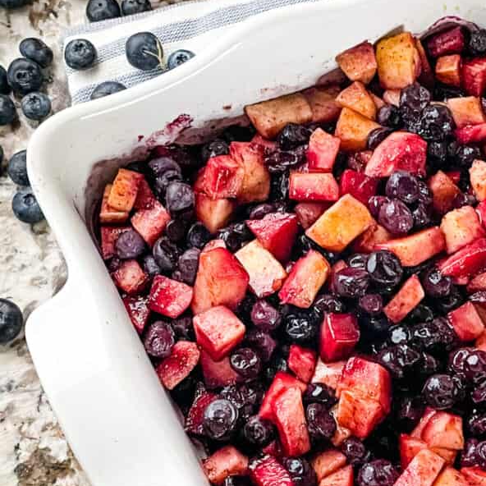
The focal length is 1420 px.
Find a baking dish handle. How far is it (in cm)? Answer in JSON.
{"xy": [108, 398], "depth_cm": 57.8}
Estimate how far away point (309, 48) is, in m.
0.646
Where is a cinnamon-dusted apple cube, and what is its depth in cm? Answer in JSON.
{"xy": [218, 281], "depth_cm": 62.4}
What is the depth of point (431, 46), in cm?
67.3
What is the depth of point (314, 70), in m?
0.658
